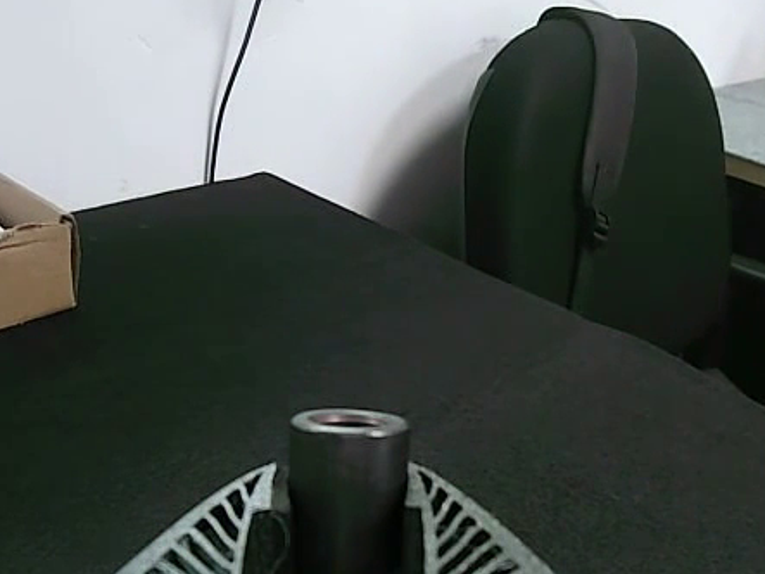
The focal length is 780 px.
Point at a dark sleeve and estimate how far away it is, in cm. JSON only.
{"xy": [344, 550], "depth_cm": 12.6}
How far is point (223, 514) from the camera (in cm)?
12.1
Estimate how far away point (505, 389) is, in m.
0.412
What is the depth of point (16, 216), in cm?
41.2
